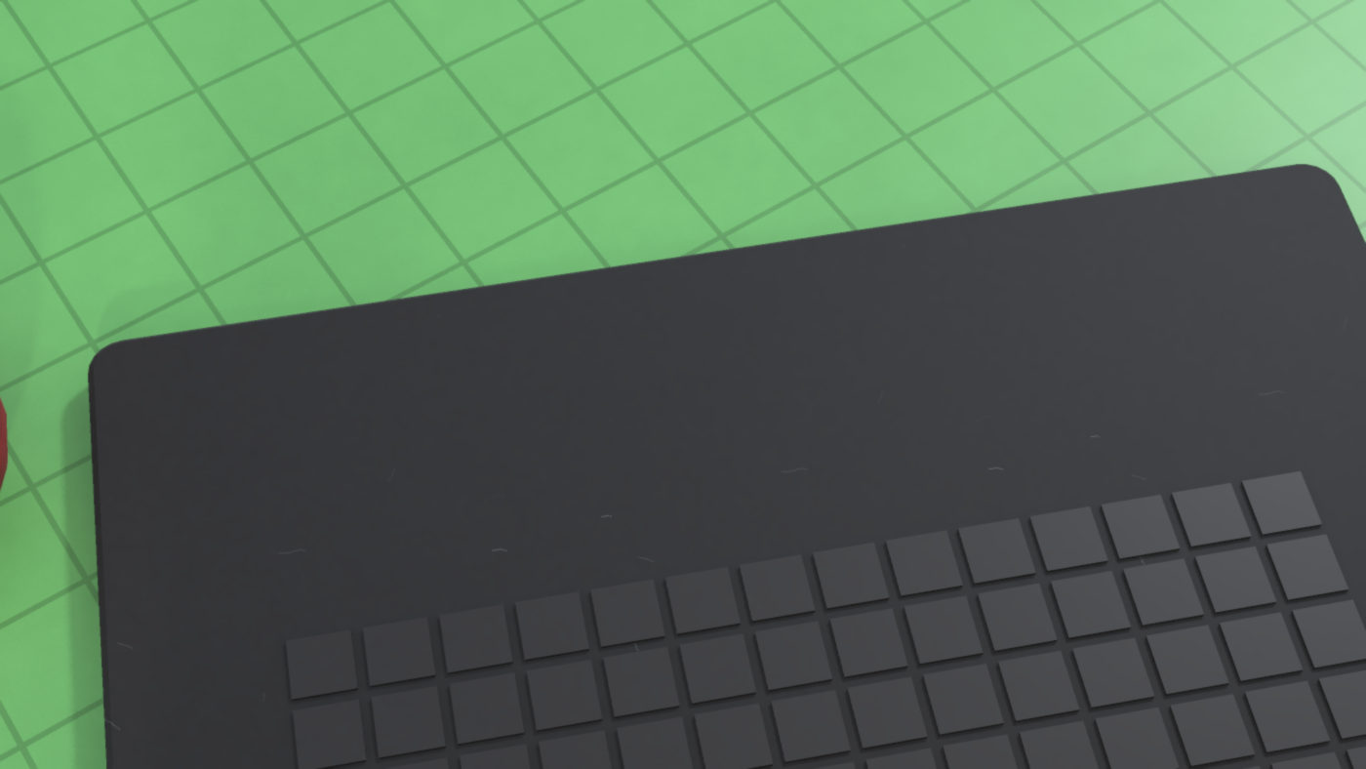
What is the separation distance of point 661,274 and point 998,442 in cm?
10.4

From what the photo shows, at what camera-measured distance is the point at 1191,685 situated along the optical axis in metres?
0.517

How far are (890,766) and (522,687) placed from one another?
9.1 cm

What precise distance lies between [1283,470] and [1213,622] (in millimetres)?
50

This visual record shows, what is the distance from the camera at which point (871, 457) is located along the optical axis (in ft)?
1.813

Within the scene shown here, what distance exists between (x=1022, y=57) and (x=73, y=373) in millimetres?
294

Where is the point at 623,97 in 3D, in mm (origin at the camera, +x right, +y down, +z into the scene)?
(-18, -86, 635)

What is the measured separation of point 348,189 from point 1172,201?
0.774 feet

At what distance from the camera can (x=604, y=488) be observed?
547 mm

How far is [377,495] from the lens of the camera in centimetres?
54.5

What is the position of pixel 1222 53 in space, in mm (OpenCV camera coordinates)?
(164, -101, 646)

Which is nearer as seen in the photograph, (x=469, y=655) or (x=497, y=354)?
(x=469, y=655)

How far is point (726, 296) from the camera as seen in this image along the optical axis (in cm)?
58.0

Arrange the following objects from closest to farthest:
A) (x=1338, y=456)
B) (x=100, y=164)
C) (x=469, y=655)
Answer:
(x=469, y=655)
(x=1338, y=456)
(x=100, y=164)

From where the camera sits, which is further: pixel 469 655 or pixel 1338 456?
pixel 1338 456

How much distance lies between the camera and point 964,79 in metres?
0.640

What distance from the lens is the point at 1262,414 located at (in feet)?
1.841

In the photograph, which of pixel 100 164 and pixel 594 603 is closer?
pixel 594 603

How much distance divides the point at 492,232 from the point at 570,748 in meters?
0.167

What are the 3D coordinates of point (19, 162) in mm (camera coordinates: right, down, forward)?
(-194, -65, 619)

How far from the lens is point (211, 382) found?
0.564 m

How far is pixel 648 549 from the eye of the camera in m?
0.537

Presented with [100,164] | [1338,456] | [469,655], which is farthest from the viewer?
[100,164]
